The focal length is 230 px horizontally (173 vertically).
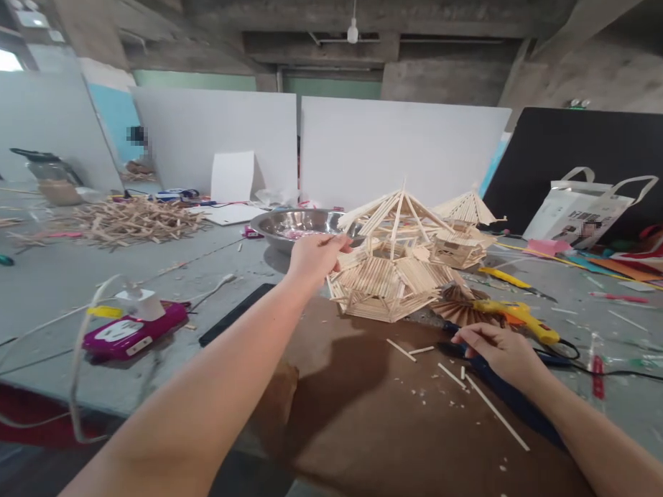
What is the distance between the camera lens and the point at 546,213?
737 millimetres

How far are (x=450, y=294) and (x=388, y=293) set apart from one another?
0.201 metres

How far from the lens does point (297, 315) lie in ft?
0.821

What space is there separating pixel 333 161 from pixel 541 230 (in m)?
0.926

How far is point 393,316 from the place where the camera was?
0.387m

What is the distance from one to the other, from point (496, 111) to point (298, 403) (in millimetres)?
1152

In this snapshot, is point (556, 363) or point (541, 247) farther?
point (541, 247)

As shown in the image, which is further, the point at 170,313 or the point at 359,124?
the point at 359,124

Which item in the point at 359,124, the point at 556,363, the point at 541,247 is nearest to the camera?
the point at 556,363

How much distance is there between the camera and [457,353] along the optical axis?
1.053ft

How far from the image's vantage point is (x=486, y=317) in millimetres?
389

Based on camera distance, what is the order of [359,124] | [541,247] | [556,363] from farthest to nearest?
1. [359,124]
2. [541,247]
3. [556,363]

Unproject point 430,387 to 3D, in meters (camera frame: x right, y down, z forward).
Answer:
(0.126, 0.234, 0.279)

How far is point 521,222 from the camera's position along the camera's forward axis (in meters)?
0.862

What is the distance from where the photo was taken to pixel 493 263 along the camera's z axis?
2.044 ft

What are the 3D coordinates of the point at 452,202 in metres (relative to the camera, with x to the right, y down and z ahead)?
(0.326, -0.165, 0.572)

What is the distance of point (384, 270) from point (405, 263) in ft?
0.134

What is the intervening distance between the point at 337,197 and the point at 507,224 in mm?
793

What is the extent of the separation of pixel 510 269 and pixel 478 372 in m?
0.456

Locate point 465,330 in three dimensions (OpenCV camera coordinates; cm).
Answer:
(17.0, 14.0, 27.1)

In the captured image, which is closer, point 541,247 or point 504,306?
point 504,306

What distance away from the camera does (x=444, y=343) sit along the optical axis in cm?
33.6

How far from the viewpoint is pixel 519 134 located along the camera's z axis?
0.716m
